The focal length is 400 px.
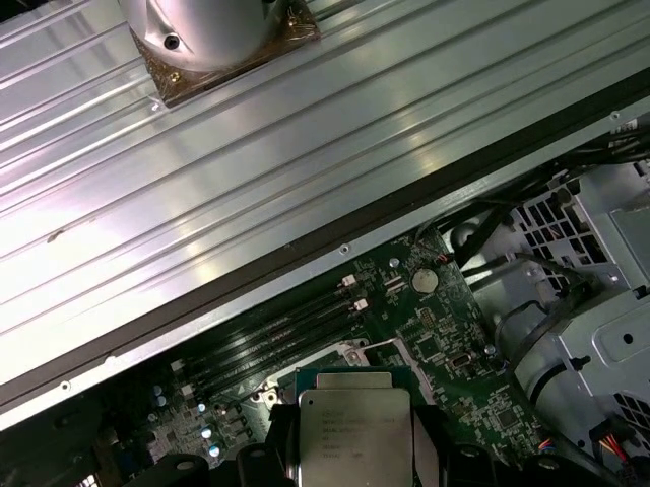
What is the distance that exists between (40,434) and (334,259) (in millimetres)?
194

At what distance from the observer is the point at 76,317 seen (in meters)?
0.357

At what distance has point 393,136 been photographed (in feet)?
1.191

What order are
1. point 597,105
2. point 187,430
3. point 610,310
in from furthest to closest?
point 187,430 → point 610,310 → point 597,105

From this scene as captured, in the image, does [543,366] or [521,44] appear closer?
[543,366]

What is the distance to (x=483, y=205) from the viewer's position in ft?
1.123

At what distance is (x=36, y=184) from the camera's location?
14.59 inches

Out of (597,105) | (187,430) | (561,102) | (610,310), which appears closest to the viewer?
(597,105)

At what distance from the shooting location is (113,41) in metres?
0.386

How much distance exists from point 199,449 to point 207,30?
0.338 m

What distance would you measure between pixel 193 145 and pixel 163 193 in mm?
52

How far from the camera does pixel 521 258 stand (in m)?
0.330

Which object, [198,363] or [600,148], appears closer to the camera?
[600,148]

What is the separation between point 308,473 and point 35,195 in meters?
0.374

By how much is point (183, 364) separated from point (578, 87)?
417 millimetres

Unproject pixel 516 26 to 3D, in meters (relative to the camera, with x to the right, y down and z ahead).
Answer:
(0.178, -0.207, 0.369)

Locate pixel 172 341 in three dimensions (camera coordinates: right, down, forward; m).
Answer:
(-0.068, 0.041, 0.177)

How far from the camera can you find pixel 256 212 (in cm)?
36.1

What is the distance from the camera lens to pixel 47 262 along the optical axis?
0.363 metres

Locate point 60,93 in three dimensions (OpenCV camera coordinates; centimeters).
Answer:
(-25.4, -14.9, 38.0)

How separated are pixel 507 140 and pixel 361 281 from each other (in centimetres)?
17.1

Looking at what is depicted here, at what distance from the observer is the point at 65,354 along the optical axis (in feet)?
0.578

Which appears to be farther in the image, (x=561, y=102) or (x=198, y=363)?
(x=561, y=102)
